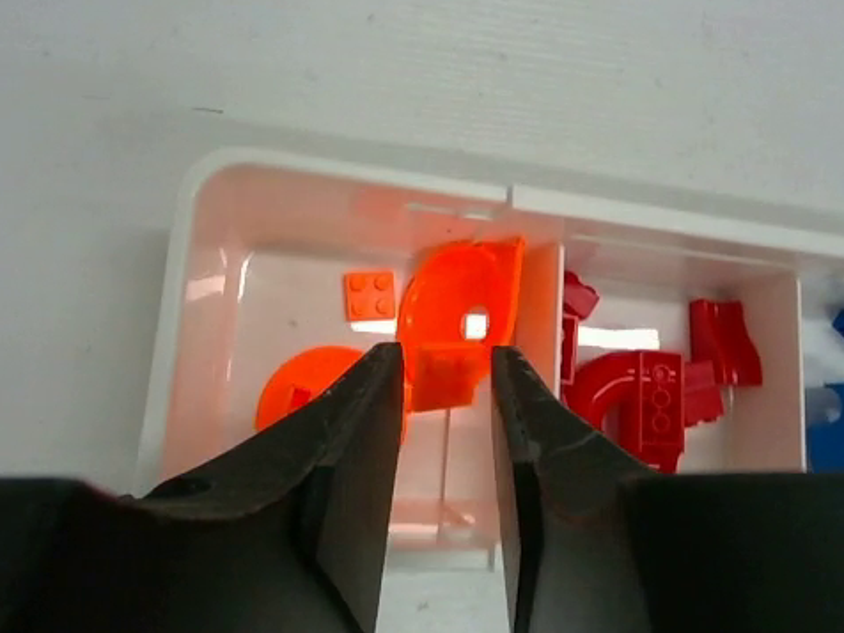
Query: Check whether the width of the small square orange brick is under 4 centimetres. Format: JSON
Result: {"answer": true}
